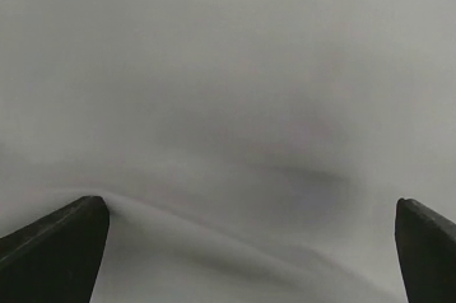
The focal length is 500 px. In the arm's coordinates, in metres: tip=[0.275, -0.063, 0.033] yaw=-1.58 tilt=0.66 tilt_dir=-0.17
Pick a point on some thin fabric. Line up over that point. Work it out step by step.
Thin fabric: pixel (256, 31)
Where the gripper would land: (243, 185)
Error right in the image ≈ 0.005 m
Error up in the image ≈ 0.052 m
Image right, in the arm's axes = (cos(yaw), sin(yaw)) = (cos(-1.58), sin(-1.58)) = (-0.009, -1.000)
Image up, in the arm's axes = (-sin(yaw), cos(yaw)) = (1.000, -0.009)
Move = error right × image right + error up × image up = 0.005 × (-0.009, -1.000) + 0.052 × (1.000, -0.009) = (0.052, -0.005) m
Goal = tip + move = (0.275, -0.063) + (0.052, -0.005) = (0.327, -0.068) m
Distance to move = √(0.052² + (-0.005)²) = 0.052 m
Already lined up (within 0.02 m)? 0.052 ≥ 0.02, so no
